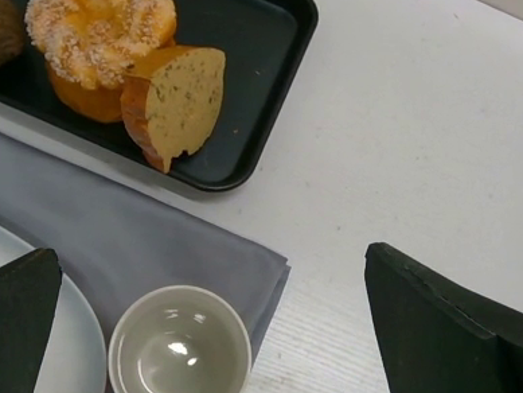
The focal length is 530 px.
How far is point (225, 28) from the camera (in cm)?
52.0
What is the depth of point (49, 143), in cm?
44.6
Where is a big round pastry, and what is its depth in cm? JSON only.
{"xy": [96, 16], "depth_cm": 42.4}
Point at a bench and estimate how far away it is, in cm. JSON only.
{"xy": [444, 129], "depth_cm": 51.3}
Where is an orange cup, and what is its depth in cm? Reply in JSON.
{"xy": [179, 362], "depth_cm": 34.3}
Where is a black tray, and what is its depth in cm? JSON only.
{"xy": [242, 10], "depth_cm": 53.3}
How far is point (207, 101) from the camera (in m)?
0.442
